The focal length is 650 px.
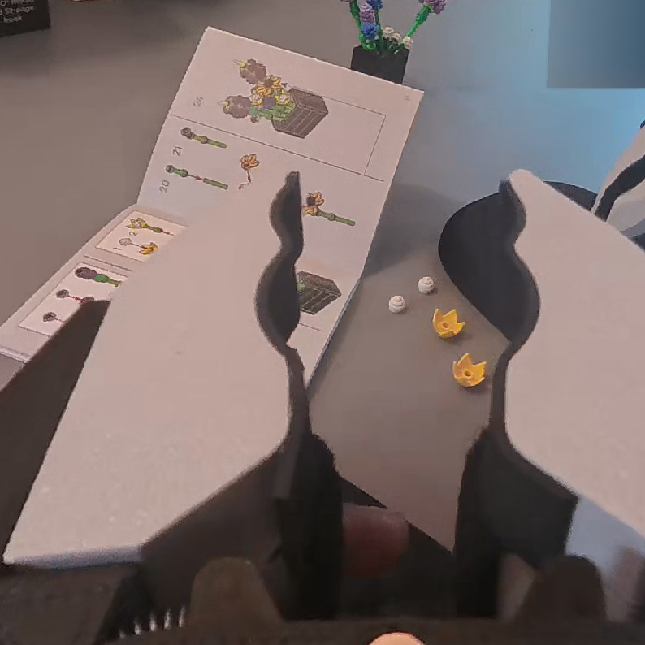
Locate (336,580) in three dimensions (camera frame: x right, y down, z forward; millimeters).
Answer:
(6, 71, 203)

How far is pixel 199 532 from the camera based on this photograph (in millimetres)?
70

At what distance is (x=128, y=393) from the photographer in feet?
0.275

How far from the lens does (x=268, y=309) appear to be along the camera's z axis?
0.095 m

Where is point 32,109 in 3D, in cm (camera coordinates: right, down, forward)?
(-16.5, -12.7, 38.3)

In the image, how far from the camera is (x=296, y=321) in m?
0.111

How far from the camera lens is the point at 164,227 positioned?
1.049 feet

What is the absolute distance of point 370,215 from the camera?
0.313 metres

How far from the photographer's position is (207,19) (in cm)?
50.0

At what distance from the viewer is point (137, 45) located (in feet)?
1.493

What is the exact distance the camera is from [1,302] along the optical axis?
28.5 cm

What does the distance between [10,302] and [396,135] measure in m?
0.184

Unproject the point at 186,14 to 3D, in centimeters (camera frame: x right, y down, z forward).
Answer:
(-10.7, -24.8, 50.2)
